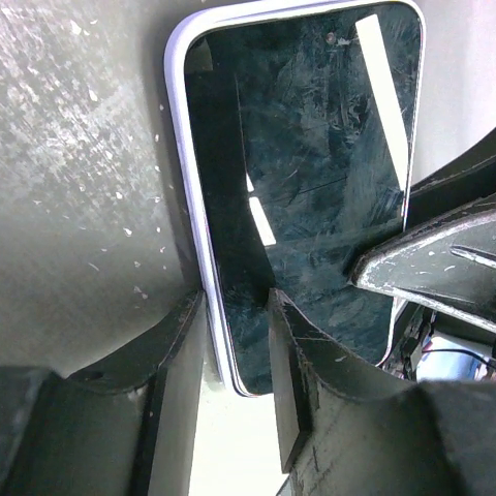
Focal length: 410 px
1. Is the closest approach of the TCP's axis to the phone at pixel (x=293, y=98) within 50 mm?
No.
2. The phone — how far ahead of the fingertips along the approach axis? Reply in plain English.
The along-axis distance from the fingertips to the phone works out to 32 mm.
